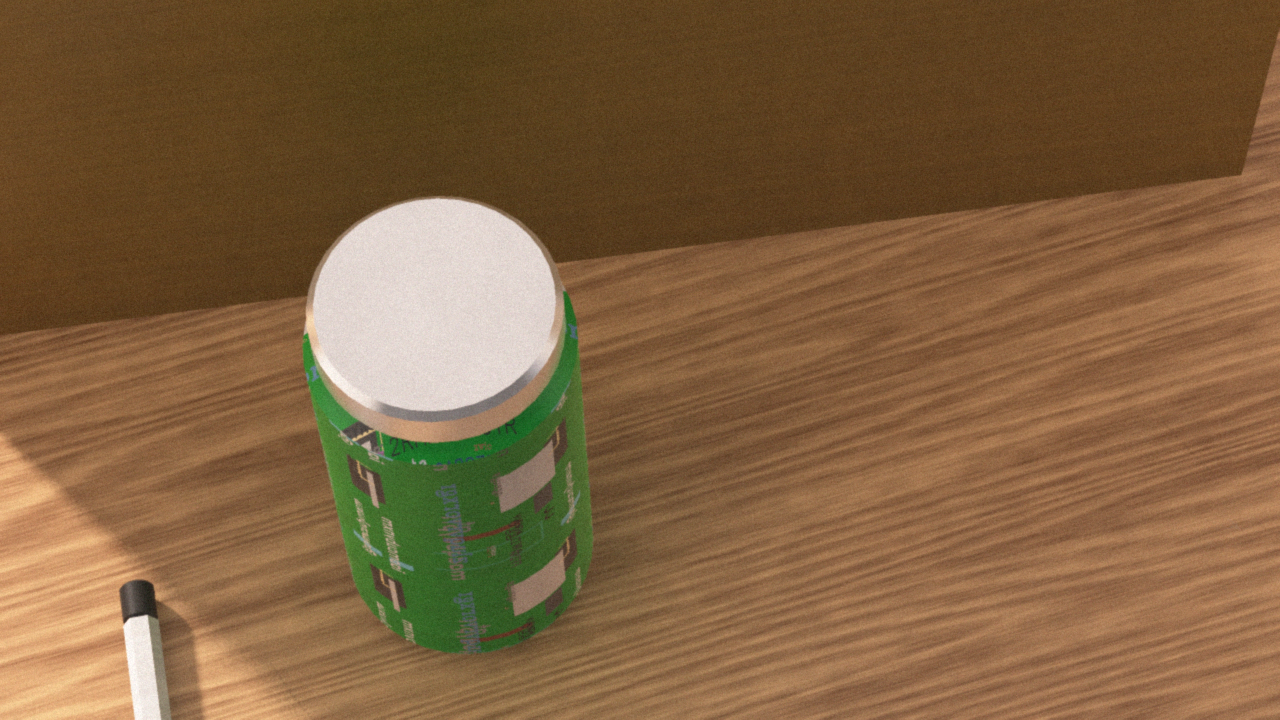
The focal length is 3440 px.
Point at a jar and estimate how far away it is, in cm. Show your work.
Pixel: (452, 422)
Edges: (320, 435), (583, 414)
Apparent size = sqrt((583 - 320)**2 + (435 - 414)**2) = 264 px
Physical size ~ 6.8 cm
Distance = focal length * physical size / apparent size = 3440 * 6.8 / 264 = 88.6 cm
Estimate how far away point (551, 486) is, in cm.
89.1
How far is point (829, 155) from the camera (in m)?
0.988
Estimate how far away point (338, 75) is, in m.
0.917
